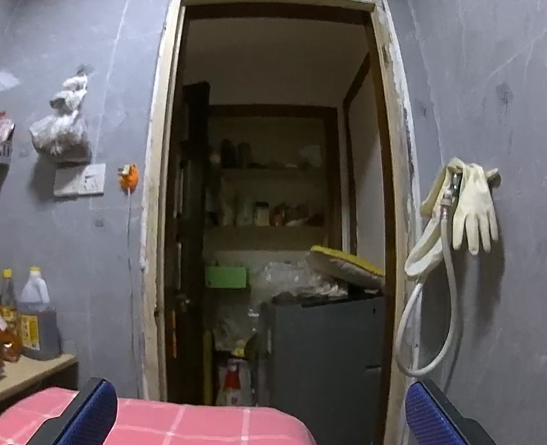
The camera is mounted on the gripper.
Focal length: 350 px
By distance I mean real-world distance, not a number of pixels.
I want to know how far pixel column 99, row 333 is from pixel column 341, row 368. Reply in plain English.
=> The direct distance between pixel column 99, row 333 and pixel column 341, row 368 works out to 88.4 cm.
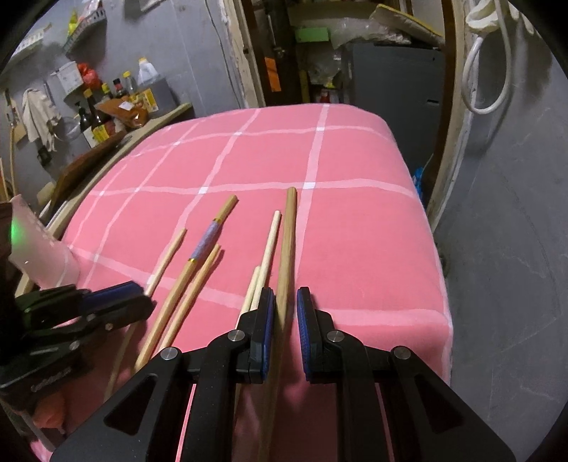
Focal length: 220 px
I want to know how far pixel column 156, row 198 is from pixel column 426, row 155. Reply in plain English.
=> The direct distance between pixel column 156, row 198 and pixel column 426, row 155 works out to 121.7 cm.
